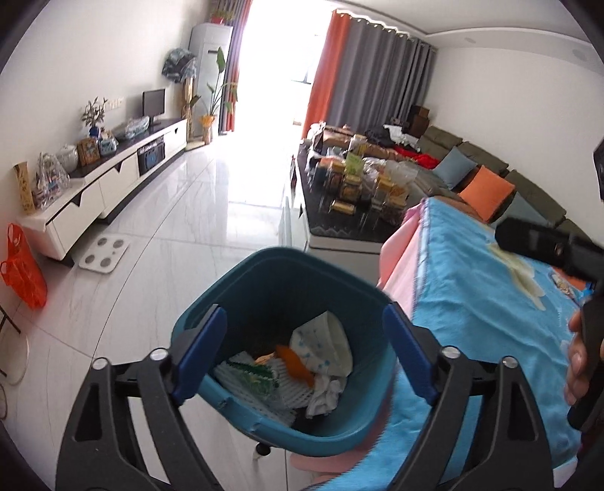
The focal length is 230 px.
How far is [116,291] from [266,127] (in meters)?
3.613

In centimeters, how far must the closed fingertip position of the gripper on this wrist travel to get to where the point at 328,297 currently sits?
13.8

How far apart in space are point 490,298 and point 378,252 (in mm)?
641

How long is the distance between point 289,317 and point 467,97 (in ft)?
11.905

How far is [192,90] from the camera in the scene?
2340 millimetres

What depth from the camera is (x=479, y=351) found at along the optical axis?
0.132 m

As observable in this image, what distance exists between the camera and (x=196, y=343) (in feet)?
0.240

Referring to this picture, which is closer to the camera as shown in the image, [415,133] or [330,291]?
[330,291]

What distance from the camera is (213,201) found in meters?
1.652

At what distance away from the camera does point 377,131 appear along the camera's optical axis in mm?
2672

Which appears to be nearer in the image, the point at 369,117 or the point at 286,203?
the point at 286,203

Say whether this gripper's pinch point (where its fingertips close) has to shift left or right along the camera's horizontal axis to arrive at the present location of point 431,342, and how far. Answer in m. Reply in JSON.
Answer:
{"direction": "right", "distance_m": 0.048}

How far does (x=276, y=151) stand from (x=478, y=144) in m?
2.676

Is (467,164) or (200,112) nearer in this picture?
(467,164)

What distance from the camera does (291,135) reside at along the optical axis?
368.7cm

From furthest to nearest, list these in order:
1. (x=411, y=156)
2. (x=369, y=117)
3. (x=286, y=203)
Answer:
1. (x=369, y=117)
2. (x=411, y=156)
3. (x=286, y=203)

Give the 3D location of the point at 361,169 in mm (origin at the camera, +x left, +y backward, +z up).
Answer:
(-289, -1093, 370)

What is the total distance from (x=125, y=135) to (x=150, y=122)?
0.624 m

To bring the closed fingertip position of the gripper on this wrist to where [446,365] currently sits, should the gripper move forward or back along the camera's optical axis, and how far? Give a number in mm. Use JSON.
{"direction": "back", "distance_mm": 72}

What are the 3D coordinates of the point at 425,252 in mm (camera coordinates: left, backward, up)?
(-148, -254, -11)

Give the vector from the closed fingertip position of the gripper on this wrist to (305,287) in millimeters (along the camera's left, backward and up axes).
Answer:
(-3, -138, -16)

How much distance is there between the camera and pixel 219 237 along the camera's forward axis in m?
1.332

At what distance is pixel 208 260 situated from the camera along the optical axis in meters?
1.161

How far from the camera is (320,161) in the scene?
1.361 metres

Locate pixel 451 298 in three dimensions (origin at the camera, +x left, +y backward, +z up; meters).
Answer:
(-0.135, -0.176, -0.050)

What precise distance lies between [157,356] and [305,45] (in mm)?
4248

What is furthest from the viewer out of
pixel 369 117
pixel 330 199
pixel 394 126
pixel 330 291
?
pixel 369 117
